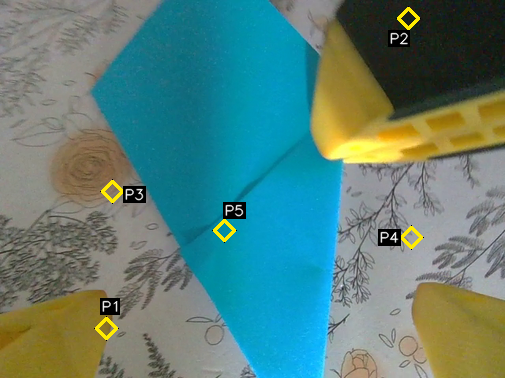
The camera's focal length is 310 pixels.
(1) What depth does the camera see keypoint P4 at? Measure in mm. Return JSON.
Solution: {"estimate_mm": 154}
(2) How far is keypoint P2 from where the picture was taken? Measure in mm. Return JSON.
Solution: {"estimate_mm": 69}
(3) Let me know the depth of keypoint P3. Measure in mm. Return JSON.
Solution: {"estimate_mm": 155}
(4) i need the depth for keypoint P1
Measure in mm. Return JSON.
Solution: {"estimate_mm": 93}
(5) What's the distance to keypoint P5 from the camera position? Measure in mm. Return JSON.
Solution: {"estimate_mm": 131}
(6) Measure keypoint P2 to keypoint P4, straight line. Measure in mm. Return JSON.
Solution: {"estimate_mm": 114}
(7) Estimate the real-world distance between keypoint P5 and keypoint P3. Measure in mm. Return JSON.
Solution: {"estimate_mm": 66}
